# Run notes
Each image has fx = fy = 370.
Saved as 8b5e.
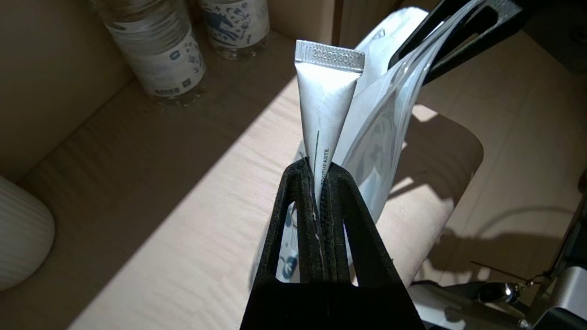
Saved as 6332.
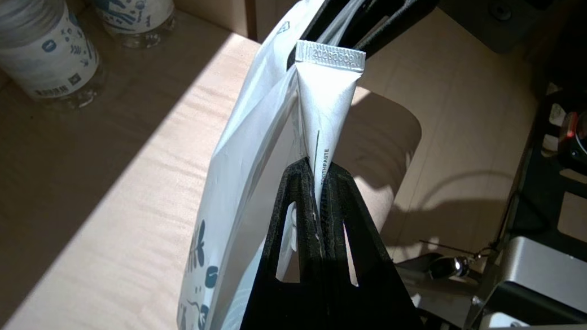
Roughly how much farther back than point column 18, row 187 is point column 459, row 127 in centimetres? Roughly 93.3 cm
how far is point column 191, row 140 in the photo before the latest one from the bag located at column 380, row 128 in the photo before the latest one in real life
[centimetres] Roughly 24.9 cm
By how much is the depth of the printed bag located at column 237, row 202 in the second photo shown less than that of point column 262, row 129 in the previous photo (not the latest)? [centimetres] 23.5 cm
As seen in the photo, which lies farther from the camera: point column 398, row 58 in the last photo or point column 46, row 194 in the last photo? Point column 398, row 58 in the last photo
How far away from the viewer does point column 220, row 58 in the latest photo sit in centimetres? Roughly 35.4 cm
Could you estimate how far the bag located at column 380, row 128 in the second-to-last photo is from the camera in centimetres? Roughly 16.7 cm
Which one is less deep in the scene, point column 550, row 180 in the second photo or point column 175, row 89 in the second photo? Point column 175, row 89 in the second photo
